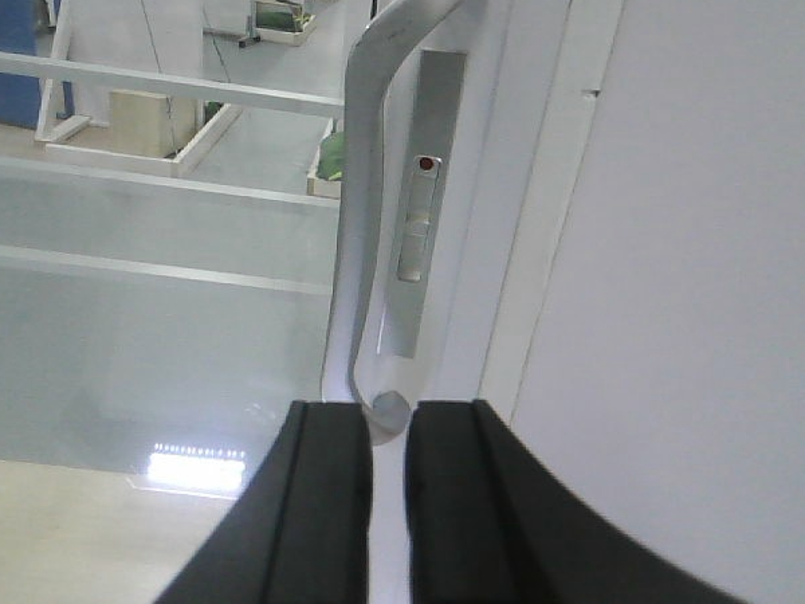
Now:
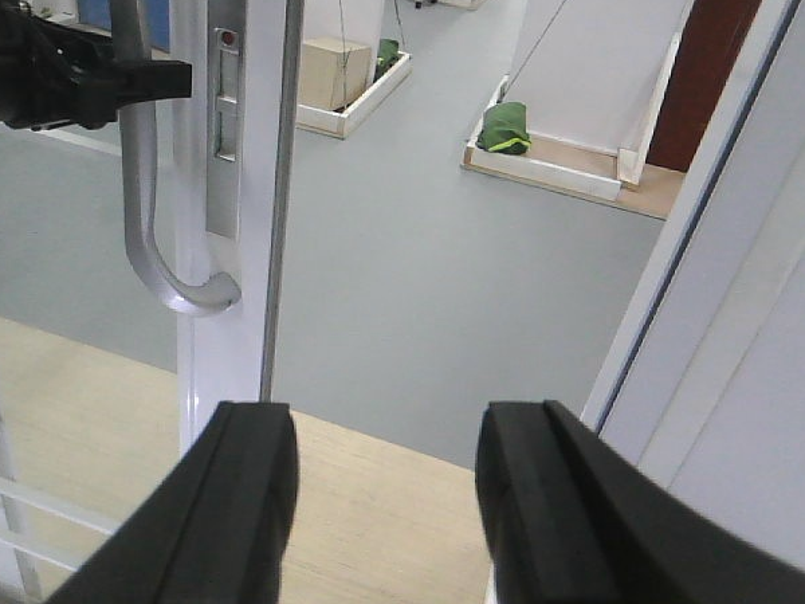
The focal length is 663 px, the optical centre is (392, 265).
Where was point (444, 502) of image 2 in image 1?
hidden
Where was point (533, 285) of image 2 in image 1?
hidden
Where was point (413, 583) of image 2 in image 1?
out of view
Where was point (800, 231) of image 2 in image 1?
[550, 225]
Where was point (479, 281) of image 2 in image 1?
hidden
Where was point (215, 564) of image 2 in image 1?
on the gripper
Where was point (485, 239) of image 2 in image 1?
hidden
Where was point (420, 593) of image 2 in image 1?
out of view
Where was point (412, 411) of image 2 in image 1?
hidden
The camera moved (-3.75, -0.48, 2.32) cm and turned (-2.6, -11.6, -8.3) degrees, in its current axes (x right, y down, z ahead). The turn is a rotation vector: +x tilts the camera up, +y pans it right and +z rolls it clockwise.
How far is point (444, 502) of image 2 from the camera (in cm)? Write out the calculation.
In image 1: hidden, so can't triangulate
Estimated depth: about 135.4 cm
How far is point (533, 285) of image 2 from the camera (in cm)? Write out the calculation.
In image 1: hidden, so can't triangulate
Estimated depth: about 210.4 cm
